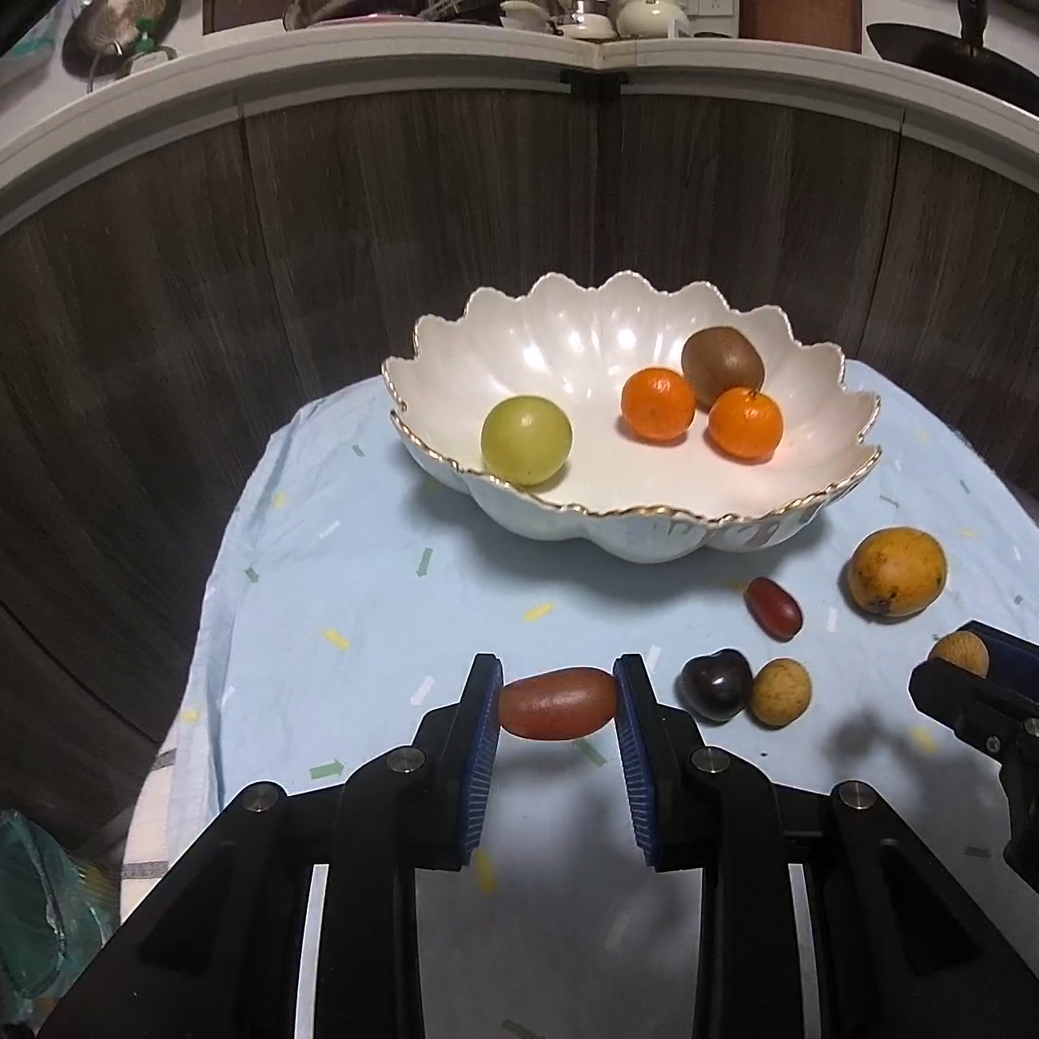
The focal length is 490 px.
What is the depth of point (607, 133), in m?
0.469
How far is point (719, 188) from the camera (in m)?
0.432
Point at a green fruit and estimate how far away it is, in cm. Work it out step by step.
Position in the image: (524, 431)
Edge pixels: (481, 441), (571, 441)
Apparent span = 571 - 481 = 90 px
Actual span: about 4.7 cm
Depth = focal length * actual span / apparent span = 490 * 4.7 / 90 = 25.6 cm
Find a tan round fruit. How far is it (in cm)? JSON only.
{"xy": [897, 571], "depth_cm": 19.3}
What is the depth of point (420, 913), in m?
0.127
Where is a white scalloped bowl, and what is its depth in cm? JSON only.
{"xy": [569, 344], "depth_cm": 35.4}
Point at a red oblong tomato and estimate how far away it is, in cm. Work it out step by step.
Position in the image: (573, 701)
Edge pixels: (557, 670), (557, 739)
Apparent span = 739 - 670 = 69 px
Actual span: about 1.7 cm
Depth = focal length * actual span / apparent span = 490 * 1.7 / 69 = 12.1 cm
